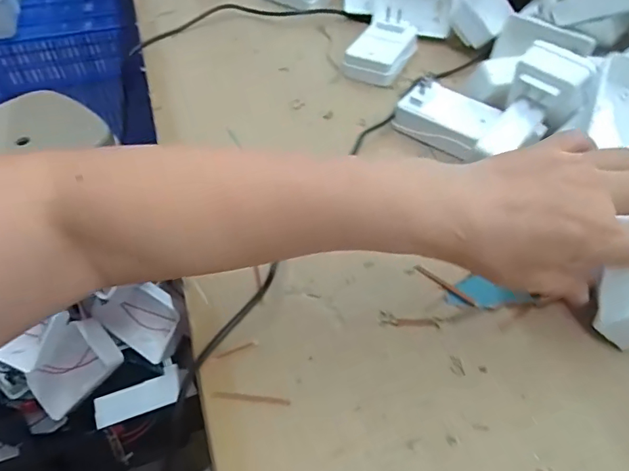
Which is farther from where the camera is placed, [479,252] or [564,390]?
[564,390]

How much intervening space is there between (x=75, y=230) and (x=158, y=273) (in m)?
0.05

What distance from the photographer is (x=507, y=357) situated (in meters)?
0.30

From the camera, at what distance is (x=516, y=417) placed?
281 mm

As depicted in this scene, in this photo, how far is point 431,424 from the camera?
0.28 metres

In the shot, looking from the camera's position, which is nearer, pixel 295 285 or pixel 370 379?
pixel 370 379

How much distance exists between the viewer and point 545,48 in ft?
1.25

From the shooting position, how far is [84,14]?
142.2 centimetres

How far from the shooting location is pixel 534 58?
0.38m

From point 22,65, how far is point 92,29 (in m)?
0.30

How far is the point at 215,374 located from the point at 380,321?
113mm

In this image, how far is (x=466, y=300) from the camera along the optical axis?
33.3 cm

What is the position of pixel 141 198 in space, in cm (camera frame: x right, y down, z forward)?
(-8.3, -1.8, 23.0)

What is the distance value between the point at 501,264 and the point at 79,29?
155.4 centimetres

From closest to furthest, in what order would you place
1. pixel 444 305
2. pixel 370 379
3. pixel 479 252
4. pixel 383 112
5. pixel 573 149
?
pixel 479 252, pixel 573 149, pixel 370 379, pixel 444 305, pixel 383 112

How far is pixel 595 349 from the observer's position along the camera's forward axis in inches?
12.13

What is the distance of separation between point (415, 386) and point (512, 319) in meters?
0.09

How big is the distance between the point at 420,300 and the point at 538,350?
8.0 centimetres

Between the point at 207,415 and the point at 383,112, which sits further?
the point at 383,112

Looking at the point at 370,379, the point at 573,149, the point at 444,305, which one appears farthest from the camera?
the point at 444,305

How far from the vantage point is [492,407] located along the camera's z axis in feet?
0.94

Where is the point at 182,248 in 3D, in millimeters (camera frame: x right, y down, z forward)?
(-68, 7, 247)

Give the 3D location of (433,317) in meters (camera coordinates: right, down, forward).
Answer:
(0.081, 0.056, 0.324)
